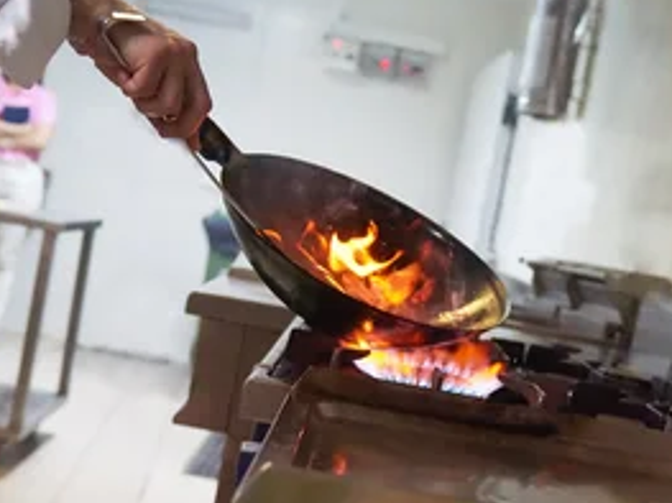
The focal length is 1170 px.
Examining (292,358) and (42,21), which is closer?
(42,21)

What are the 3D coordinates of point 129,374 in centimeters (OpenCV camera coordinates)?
(-88, 52, 501)

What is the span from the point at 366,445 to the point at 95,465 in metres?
2.76

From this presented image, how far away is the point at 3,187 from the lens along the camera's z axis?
442 cm

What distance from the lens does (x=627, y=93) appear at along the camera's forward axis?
258cm

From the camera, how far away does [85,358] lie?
522 cm

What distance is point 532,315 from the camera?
6.16ft

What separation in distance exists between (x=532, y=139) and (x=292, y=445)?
312 cm

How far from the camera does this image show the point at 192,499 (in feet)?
10.7

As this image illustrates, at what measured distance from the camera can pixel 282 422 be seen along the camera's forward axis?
2.69ft

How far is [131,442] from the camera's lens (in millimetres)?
3802

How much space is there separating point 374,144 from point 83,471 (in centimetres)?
239

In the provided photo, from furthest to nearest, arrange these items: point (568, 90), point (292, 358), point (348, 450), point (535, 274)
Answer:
point (568, 90), point (535, 274), point (292, 358), point (348, 450)

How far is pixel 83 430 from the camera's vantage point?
386cm

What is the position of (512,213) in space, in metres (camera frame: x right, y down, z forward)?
(0.60, -0.13, 3.99)

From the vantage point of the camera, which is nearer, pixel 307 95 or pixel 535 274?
pixel 535 274

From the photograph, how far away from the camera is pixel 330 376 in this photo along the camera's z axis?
94 cm

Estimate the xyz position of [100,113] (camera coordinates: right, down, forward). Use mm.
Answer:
(-1041, -610, 5281)

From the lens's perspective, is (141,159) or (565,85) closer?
(565,85)

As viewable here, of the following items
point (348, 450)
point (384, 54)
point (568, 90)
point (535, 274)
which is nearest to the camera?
point (348, 450)

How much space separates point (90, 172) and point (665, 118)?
3.56 metres

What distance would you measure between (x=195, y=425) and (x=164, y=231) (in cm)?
384

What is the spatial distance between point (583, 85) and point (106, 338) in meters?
3.00
